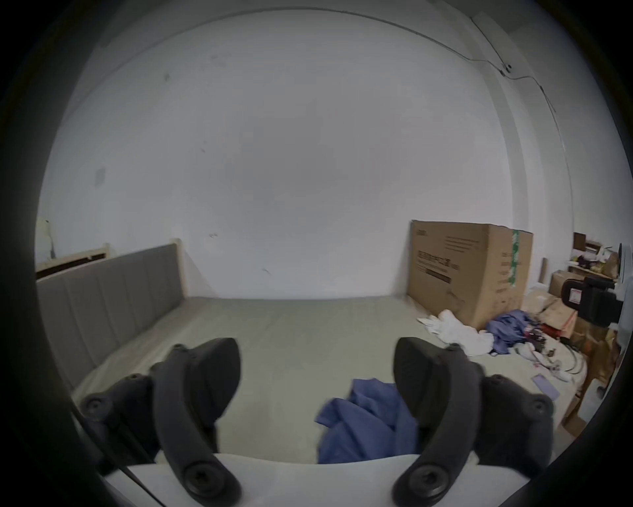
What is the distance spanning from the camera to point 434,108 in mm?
970

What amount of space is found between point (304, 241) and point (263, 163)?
0.524 m

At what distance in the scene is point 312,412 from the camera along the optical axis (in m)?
0.361

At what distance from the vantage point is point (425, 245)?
98.1 centimetres

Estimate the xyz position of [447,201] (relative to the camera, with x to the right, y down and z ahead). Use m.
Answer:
(0.946, -0.383, 1.108)

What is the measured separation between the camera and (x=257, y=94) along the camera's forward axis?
0.891 m

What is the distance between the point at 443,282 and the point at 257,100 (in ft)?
5.047

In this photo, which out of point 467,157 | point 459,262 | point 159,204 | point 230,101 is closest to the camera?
point 459,262

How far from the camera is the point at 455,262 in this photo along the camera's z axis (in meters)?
0.729

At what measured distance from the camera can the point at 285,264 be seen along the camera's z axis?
3.598 ft

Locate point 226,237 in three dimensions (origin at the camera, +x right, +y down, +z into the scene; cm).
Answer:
(-54.9, -9.8, 104.2)

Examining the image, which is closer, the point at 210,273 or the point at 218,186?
the point at 218,186

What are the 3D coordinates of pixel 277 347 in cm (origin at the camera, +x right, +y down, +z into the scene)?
(-15.0, 35.0, 63.9)

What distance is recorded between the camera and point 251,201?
3.351 feet

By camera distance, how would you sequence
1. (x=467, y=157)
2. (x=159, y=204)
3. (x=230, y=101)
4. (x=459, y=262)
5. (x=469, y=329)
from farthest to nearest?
(x=467, y=157) → (x=159, y=204) → (x=230, y=101) → (x=459, y=262) → (x=469, y=329)

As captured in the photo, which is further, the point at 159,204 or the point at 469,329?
the point at 159,204

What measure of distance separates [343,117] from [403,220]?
77.0cm

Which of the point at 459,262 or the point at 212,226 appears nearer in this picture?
the point at 459,262

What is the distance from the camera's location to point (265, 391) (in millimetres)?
422

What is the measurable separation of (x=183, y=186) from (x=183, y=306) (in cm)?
75.3

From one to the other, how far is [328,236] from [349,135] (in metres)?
0.651

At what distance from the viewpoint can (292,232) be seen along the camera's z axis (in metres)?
1.072

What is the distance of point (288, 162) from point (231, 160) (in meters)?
0.352
